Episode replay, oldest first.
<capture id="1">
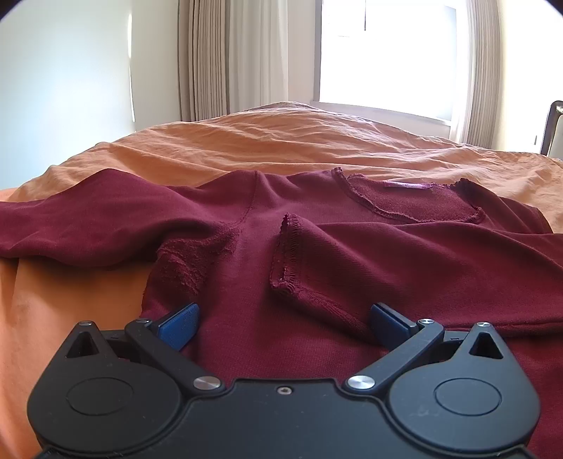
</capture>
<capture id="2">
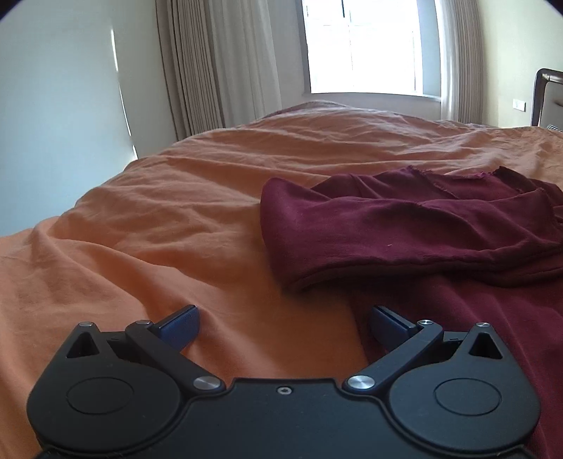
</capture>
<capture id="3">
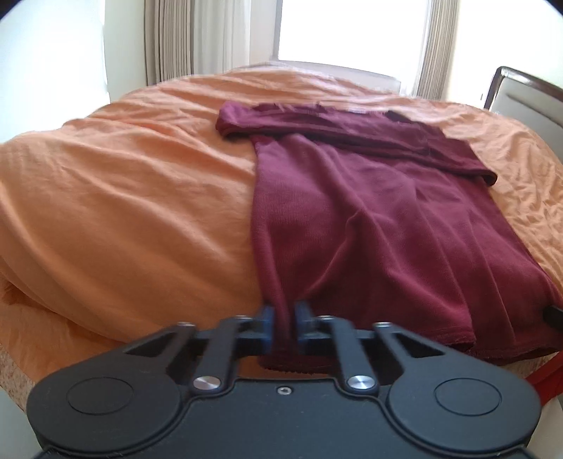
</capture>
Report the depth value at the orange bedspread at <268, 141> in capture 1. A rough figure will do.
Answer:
Approx. 39 cm.
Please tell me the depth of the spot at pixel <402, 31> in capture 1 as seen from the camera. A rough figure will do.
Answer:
Approx. 186 cm.
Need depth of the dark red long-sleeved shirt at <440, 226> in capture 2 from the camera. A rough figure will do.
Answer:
Approx. 19 cm.
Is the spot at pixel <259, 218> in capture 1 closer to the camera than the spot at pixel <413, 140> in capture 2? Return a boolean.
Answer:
True
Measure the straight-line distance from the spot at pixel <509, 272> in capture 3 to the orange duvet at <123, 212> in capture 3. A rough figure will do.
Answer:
Approx. 35 cm.
